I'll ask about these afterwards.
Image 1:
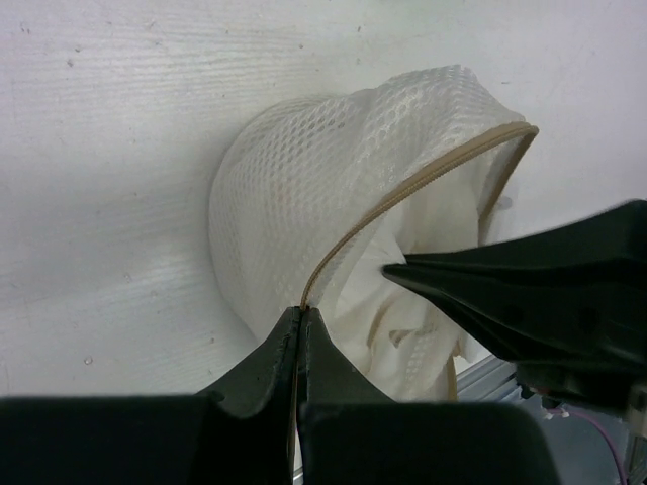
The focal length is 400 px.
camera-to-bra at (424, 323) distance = 23.4 cm
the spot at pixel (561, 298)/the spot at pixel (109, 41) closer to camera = The spot at pixel (561, 298)
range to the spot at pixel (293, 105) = 22.8 cm
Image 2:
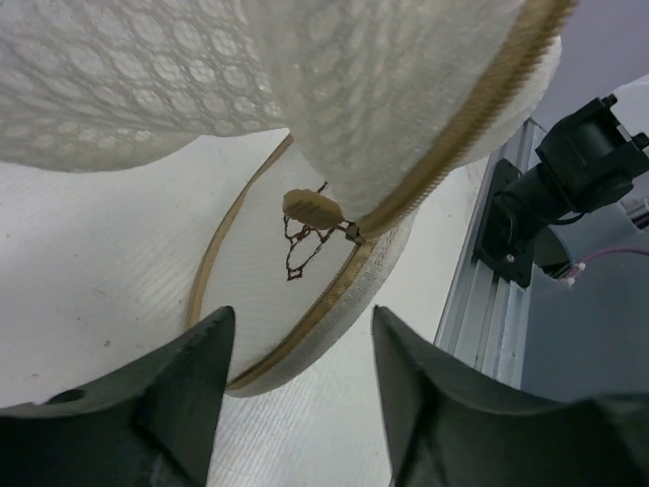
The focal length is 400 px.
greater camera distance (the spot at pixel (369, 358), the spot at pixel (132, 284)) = The spot at pixel (369, 358)
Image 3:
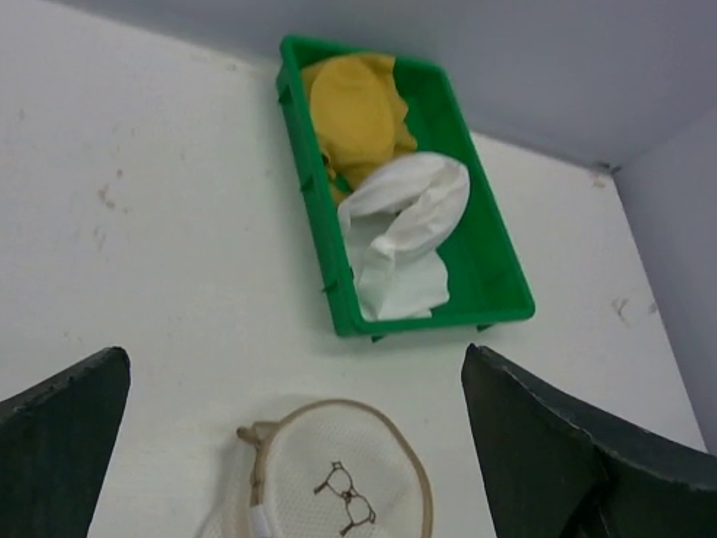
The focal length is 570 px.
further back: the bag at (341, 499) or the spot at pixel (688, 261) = The spot at pixel (688, 261)
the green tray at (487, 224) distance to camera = 70.3 cm
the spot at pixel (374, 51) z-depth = 74.6 cm
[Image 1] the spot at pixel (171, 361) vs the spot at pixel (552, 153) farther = The spot at pixel (552, 153)
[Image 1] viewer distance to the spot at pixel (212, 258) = 22.2 cm
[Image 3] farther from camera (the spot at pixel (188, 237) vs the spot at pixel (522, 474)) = The spot at pixel (188, 237)
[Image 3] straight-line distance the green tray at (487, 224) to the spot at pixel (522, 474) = 61.1 cm
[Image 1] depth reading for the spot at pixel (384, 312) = 22.7 cm
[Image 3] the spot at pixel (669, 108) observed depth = 90.1 cm
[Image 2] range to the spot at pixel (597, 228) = 58.4 cm
